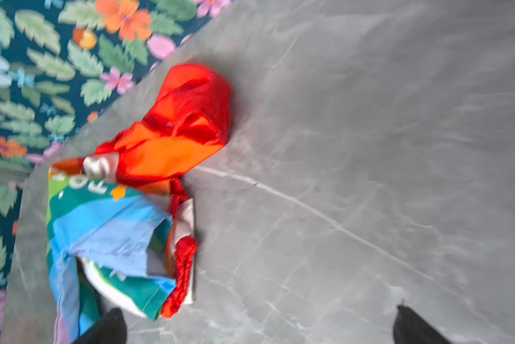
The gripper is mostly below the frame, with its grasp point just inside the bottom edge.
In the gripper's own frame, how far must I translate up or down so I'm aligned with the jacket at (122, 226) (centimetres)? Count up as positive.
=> -11
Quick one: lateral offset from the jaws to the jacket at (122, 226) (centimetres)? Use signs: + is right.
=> -15
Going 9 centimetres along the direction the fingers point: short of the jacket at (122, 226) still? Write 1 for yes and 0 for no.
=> 1
